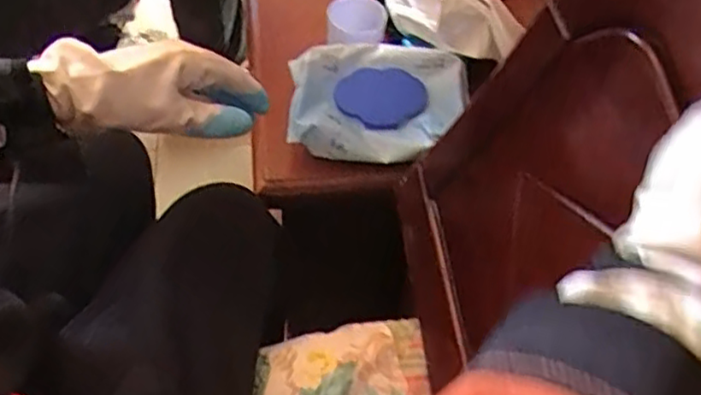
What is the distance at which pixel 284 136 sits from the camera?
2.285 ft

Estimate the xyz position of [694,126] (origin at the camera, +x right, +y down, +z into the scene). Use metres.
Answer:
(0.166, -0.034, 0.326)

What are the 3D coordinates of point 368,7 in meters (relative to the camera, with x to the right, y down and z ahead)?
(0.020, -0.212, 0.754)

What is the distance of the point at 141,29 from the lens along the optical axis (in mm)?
1432

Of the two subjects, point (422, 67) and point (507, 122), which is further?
point (422, 67)

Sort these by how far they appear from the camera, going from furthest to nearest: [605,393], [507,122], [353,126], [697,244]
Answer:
[353,126]
[507,122]
[697,244]
[605,393]

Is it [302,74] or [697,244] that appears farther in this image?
[302,74]

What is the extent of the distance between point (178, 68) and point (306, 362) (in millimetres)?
255

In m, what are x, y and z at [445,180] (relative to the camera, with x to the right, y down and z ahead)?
(0.097, -0.017, 0.689)

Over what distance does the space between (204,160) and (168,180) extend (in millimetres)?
57

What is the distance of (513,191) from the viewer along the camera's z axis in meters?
0.634

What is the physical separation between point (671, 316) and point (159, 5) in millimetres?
1334

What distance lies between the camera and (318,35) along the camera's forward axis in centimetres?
100.3

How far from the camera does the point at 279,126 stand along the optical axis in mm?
697

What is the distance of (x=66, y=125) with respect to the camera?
1.575 feet

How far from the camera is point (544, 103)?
61.1 cm

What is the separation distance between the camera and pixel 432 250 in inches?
24.15

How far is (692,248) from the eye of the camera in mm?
281

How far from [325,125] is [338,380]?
9.95 inches

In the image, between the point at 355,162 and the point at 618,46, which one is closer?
the point at 618,46

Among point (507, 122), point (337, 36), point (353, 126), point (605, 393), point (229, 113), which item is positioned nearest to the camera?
point (605, 393)

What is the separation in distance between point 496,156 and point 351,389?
25.0cm

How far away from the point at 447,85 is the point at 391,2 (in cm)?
13.8
